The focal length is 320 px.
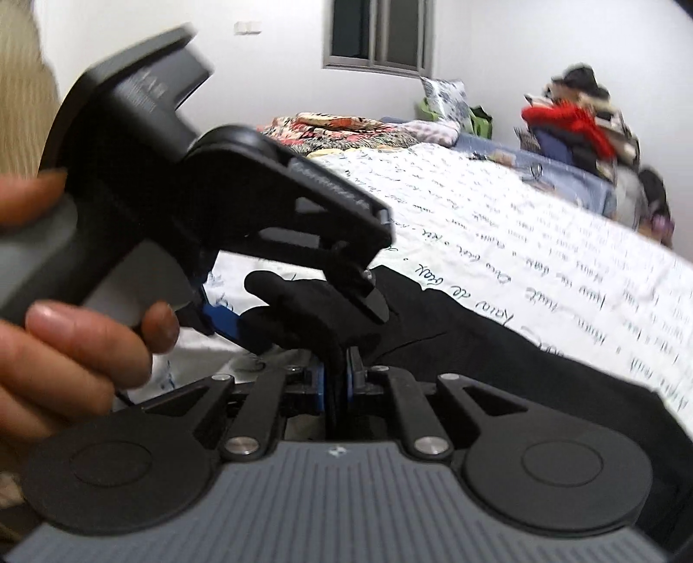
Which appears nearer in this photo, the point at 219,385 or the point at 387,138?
the point at 219,385

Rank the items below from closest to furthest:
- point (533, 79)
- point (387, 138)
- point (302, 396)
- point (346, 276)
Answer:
1. point (302, 396)
2. point (346, 276)
3. point (387, 138)
4. point (533, 79)

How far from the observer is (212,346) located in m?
0.217

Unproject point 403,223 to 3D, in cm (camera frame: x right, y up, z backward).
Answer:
(8.9, 7.9, -44.2)

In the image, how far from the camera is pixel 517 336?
23.1cm

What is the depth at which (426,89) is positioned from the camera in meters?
2.353

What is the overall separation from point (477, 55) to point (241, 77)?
225.8 cm

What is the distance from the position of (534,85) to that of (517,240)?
2719mm

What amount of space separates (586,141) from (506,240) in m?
1.879

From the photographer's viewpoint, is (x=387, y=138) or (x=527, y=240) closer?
(x=527, y=240)

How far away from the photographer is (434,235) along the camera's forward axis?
41.0cm

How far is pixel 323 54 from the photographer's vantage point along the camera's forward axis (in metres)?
2.019

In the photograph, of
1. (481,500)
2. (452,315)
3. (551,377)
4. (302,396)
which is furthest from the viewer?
(452,315)

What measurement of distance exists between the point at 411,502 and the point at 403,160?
0.841m

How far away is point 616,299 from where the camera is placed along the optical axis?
297mm

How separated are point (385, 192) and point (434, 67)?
278.0 centimetres

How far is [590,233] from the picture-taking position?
0.473 meters

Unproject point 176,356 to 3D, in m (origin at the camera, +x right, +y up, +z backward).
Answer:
(-0.118, -0.055, -0.207)

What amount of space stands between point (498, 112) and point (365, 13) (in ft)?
4.981

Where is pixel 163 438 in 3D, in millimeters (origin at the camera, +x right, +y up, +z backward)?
(-36, -33, -53)

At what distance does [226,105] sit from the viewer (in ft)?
6.160

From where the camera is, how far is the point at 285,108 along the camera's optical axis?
2098 millimetres

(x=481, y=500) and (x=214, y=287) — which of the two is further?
(x=214, y=287)
